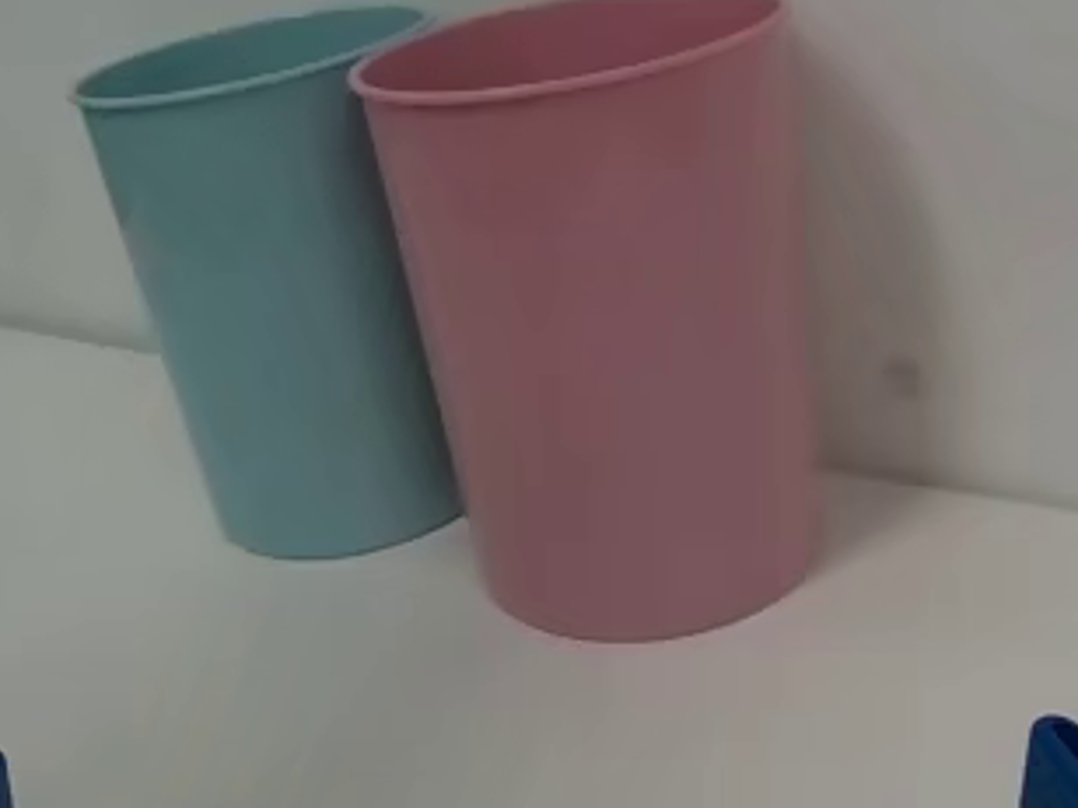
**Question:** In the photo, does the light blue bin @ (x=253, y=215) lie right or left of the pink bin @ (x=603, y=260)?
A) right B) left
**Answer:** B)

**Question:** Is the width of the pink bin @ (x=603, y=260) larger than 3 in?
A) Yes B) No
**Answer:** A)

